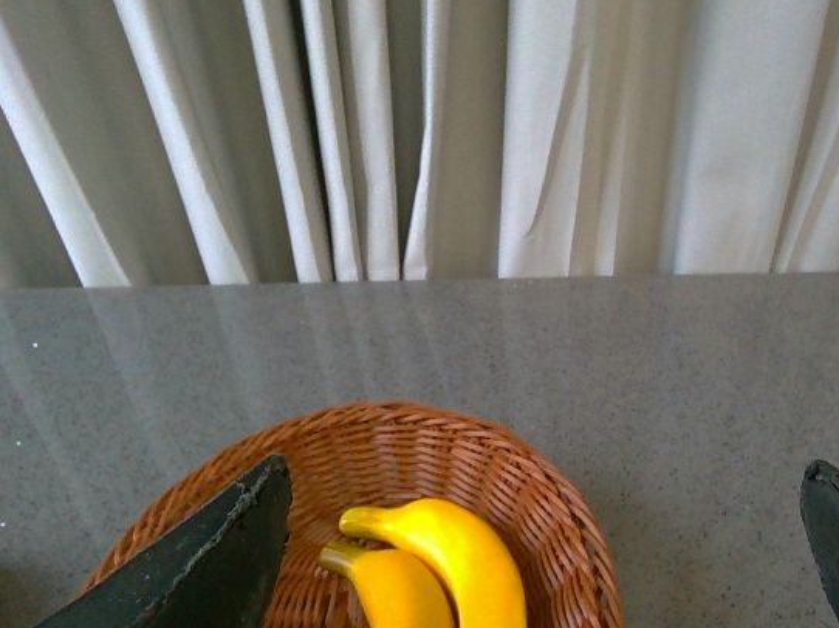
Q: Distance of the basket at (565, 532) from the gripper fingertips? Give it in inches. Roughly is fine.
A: approx 8 in
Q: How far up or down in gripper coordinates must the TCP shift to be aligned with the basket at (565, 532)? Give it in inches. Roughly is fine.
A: down 6 in
